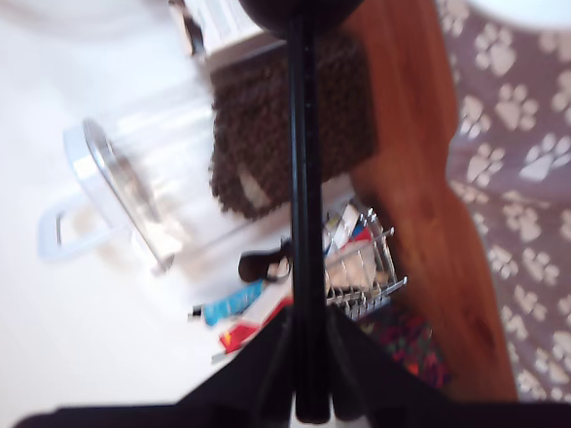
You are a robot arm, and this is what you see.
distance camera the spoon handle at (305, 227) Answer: 12.2 centimetres
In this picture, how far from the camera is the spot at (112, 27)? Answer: 47.4 centimetres
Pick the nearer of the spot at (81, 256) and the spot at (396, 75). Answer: the spot at (396, 75)
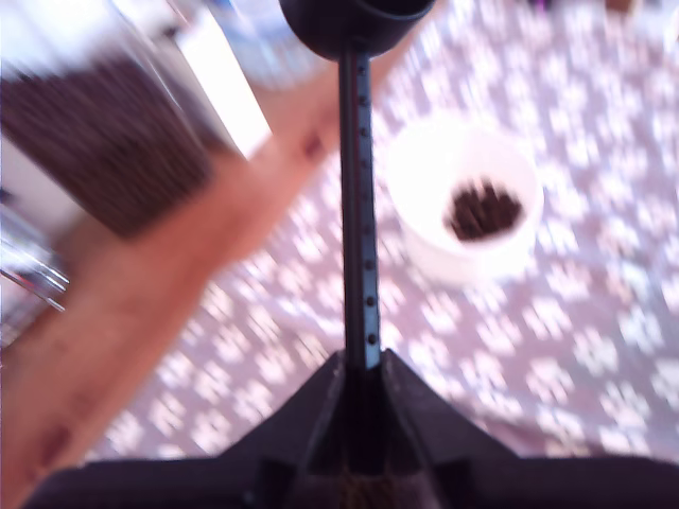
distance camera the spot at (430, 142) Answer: 41.8 centimetres
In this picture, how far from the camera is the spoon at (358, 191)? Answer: 12.6 centimetres
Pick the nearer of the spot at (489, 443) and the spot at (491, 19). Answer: the spot at (489, 443)
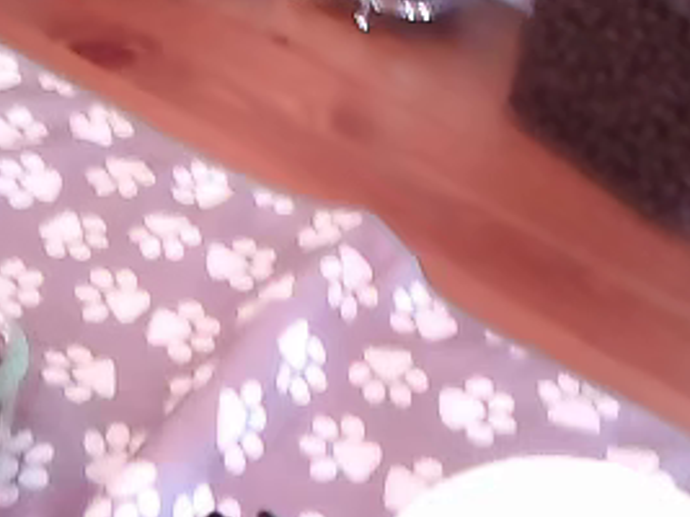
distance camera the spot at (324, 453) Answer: 45.9 centimetres
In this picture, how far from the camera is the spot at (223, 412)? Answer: 44.3 centimetres
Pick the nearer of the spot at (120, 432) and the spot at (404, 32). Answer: the spot at (120, 432)
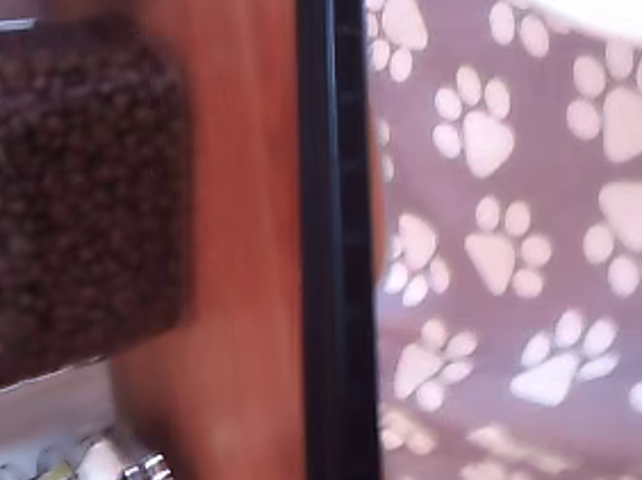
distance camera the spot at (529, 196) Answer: 29.9 centimetres
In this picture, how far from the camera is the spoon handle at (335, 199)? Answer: 12.7 centimetres
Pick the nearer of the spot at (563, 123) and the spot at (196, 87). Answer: the spot at (563, 123)
